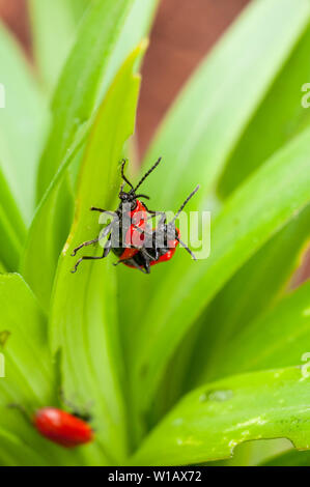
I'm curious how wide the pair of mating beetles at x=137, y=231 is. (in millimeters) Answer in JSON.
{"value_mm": 10}
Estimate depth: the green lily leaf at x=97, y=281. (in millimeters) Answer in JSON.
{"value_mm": 79}
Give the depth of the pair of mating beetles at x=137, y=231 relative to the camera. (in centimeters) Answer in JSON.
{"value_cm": 7.7}
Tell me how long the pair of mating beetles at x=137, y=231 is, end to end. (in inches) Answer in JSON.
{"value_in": 0.6}
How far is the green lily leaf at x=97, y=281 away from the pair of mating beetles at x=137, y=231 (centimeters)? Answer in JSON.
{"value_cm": 0.7}
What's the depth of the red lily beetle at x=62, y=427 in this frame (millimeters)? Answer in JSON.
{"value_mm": 85}
